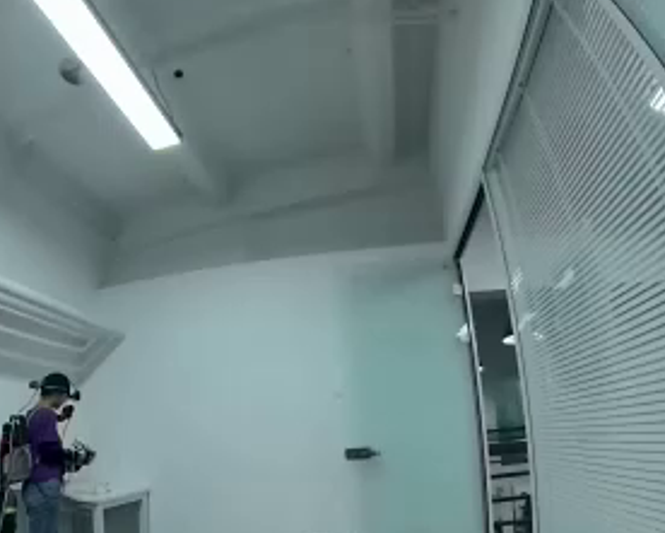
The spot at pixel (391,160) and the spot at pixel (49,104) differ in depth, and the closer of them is the spot at pixel (49,104).
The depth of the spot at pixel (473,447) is 2.03 metres.
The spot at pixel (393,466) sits 2.05 metres from the camera.
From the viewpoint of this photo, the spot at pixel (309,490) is 2.07 metres away.
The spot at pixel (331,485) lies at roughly 2.06 metres from the camera.
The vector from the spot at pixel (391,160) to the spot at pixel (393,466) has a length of 2.39 metres.
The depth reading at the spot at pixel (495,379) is 2.53 metres.
